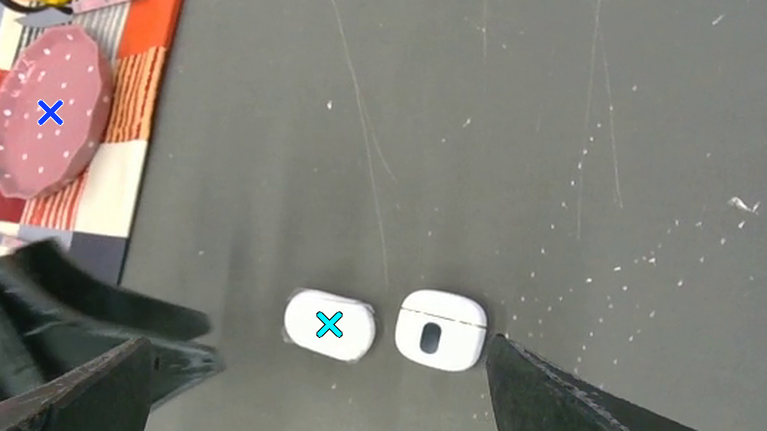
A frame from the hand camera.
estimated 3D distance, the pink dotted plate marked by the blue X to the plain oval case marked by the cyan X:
442mm.
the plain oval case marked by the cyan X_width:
39mm.
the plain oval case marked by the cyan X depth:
368mm.
